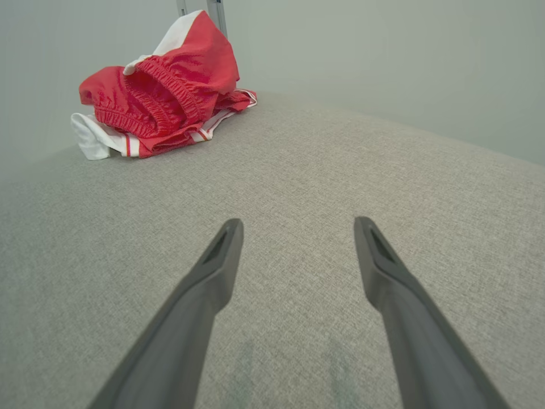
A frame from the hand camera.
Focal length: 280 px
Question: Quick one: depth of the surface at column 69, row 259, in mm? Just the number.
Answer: 231

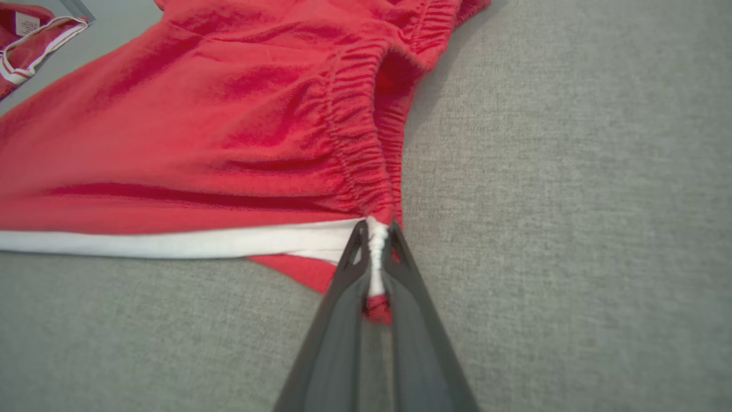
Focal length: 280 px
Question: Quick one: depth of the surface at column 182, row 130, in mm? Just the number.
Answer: 148

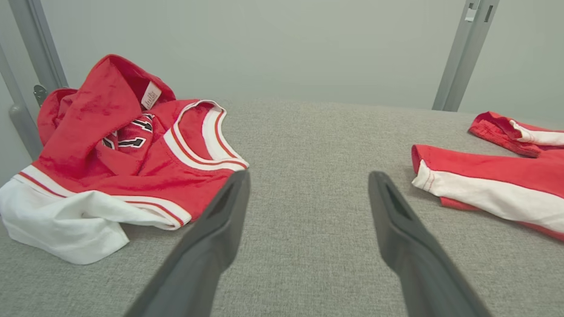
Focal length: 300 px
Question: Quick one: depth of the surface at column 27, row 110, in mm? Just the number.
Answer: 714

